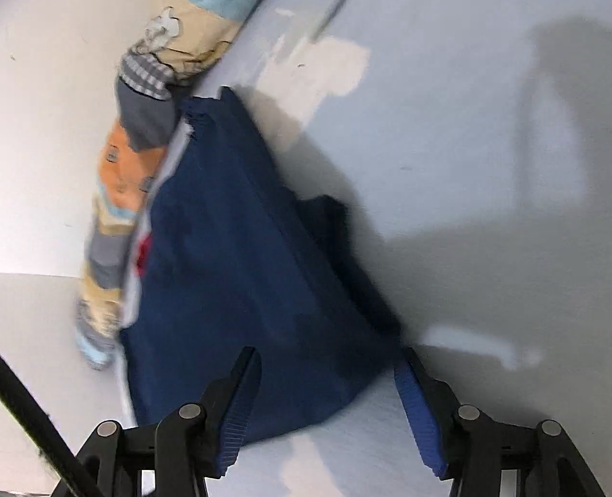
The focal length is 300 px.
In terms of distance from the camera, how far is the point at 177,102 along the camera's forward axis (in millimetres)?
426

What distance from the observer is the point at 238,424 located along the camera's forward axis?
0.261 ft

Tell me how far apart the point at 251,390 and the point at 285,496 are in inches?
4.99

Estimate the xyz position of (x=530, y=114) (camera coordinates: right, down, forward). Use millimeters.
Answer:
(82, -54, 79)

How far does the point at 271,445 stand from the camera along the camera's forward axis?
0.166m

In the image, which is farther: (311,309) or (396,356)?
(311,309)

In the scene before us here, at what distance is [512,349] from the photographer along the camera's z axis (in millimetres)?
77

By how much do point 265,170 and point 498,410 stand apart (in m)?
0.168

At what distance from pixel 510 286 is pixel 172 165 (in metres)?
0.489

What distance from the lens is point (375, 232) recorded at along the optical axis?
0.129m

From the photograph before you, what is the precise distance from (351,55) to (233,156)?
104mm

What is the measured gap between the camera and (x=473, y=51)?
0.321 feet

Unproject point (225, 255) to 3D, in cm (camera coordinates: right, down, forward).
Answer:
(-5.5, 0.4, 19.6)

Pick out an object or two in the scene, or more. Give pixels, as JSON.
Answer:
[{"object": "black cable", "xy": [18, 407]}]

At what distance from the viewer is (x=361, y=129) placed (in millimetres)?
144

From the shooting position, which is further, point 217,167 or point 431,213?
point 217,167

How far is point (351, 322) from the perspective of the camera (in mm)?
116

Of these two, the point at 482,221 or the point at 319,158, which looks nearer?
the point at 482,221
